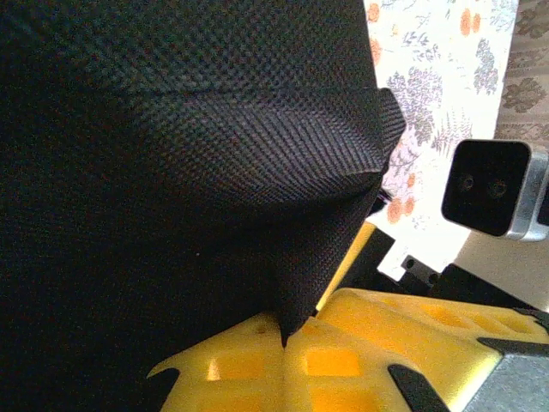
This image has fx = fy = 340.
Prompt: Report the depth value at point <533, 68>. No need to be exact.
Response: 0.65 m

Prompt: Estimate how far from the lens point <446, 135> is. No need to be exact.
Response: 0.51 m

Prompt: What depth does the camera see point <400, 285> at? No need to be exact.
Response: 0.19 m

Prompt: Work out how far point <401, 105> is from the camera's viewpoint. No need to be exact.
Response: 0.41 m

